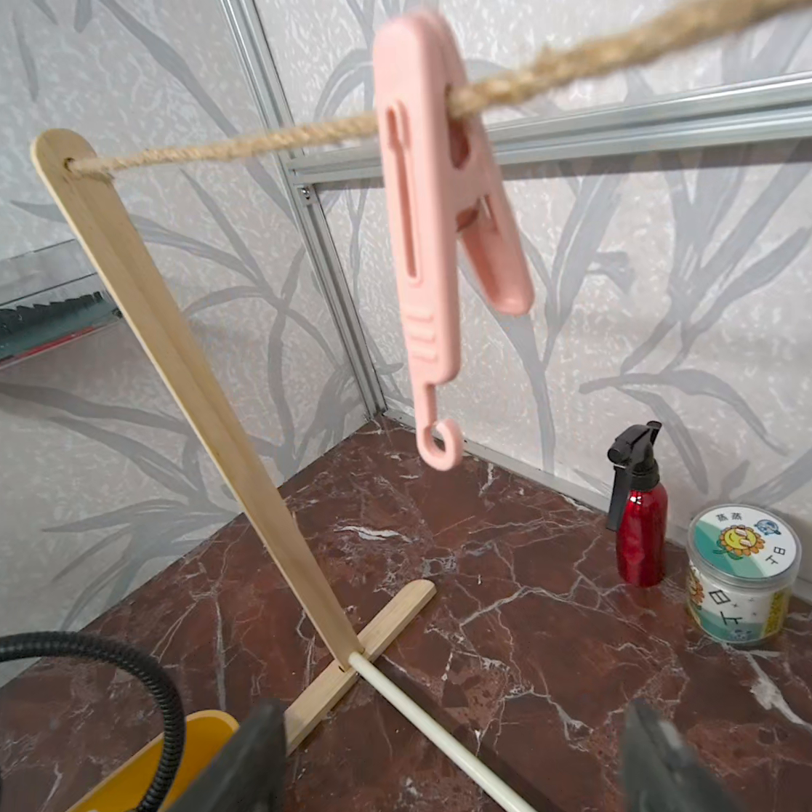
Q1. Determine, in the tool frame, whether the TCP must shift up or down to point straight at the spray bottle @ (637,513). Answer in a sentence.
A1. To aim directly at the spray bottle @ (637,513), the end effector must shift, in its own frame, down.

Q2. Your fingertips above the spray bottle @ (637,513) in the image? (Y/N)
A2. N.

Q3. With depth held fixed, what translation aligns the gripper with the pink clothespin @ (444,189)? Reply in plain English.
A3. 0 centimeters left and 9 centimeters up to line up with the pink clothespin @ (444,189).

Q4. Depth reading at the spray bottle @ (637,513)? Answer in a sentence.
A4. That's 46 centimeters.

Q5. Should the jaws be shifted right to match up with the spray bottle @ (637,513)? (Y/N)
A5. Y

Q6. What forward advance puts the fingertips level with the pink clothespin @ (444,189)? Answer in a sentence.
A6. That'd be 3 centimeters.

